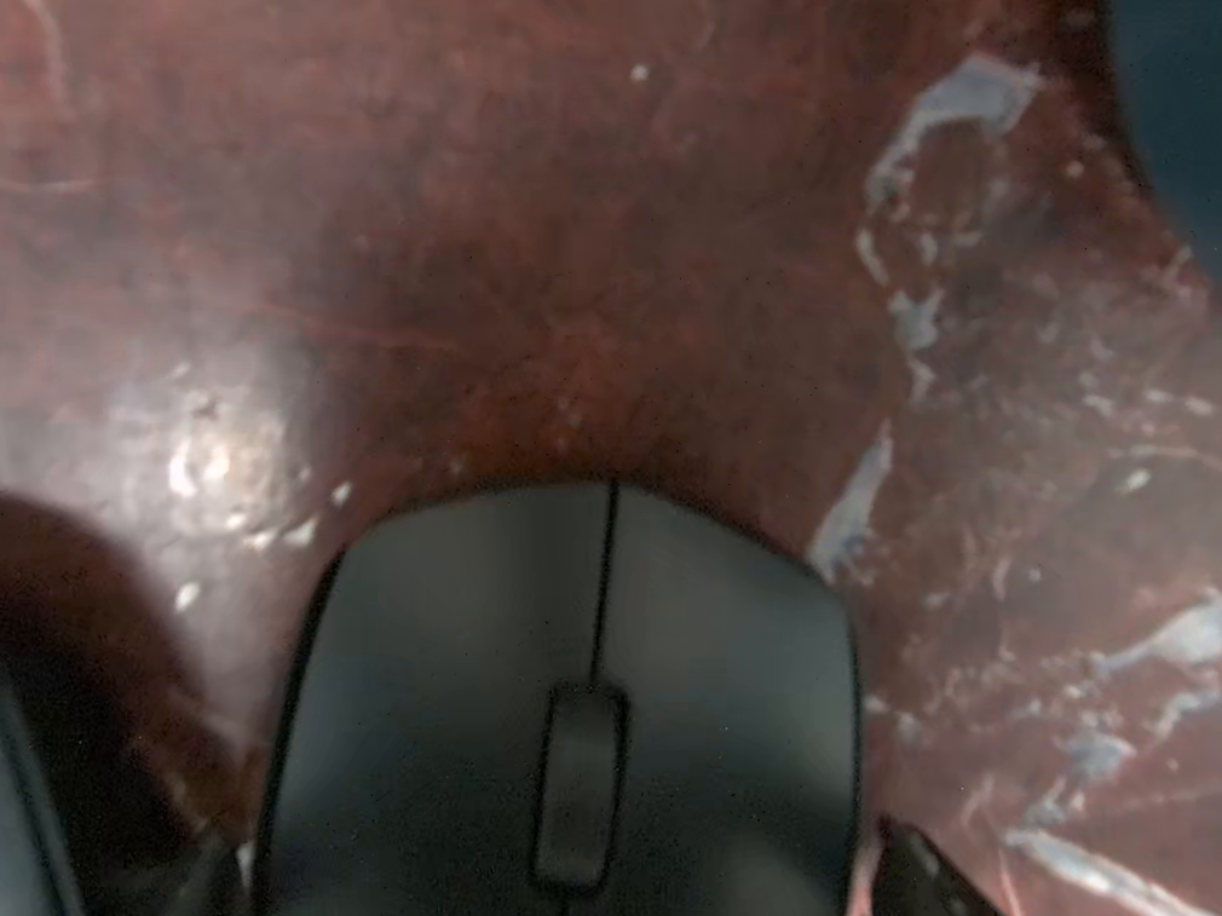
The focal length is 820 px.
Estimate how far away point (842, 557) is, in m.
0.089
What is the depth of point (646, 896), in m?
0.073
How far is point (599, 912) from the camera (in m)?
0.073
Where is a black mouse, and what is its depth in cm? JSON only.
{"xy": [560, 844], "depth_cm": 7.2}
